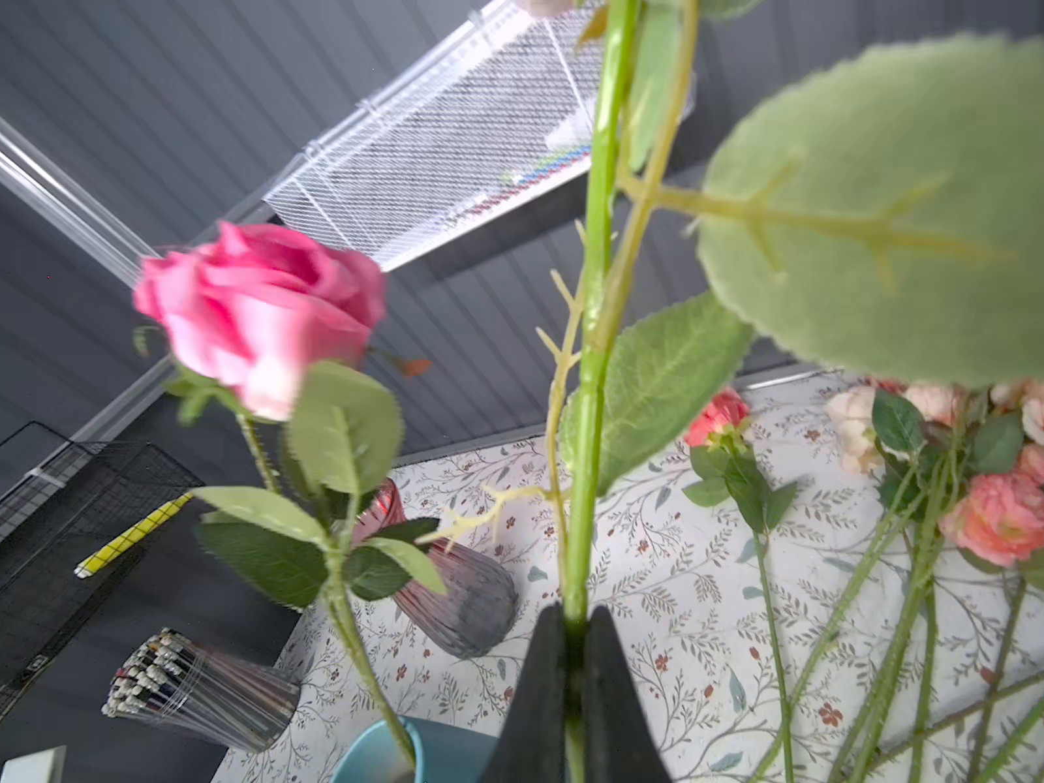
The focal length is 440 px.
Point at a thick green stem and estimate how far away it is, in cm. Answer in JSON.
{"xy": [1020, 594], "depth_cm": 32.4}
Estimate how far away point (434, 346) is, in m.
0.70
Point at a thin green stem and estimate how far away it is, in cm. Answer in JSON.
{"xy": [785, 705], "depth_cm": 34.5}
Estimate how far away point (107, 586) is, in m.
0.49
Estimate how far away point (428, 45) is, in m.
0.42
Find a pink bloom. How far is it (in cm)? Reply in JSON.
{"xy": [267, 303], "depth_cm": 11.9}
